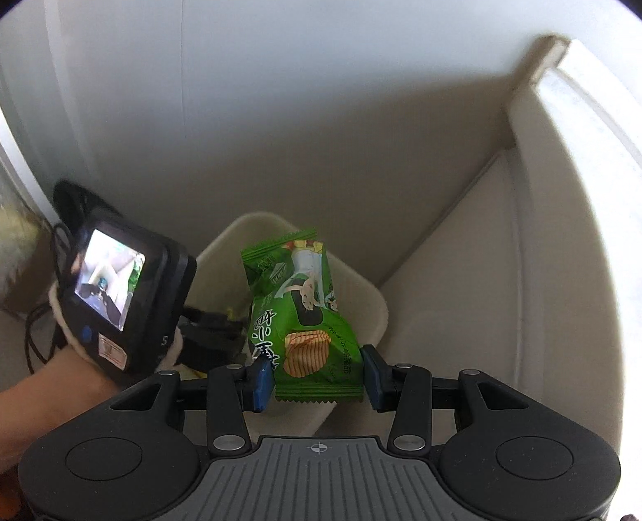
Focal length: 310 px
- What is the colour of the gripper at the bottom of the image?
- Black and dark grey
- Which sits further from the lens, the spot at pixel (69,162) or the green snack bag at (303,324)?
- The spot at pixel (69,162).
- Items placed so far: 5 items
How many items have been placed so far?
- 5 items
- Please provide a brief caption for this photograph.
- Gripper holding a snack packet
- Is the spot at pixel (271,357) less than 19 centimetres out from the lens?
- Yes.
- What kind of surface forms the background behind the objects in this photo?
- Smooth, pale panels
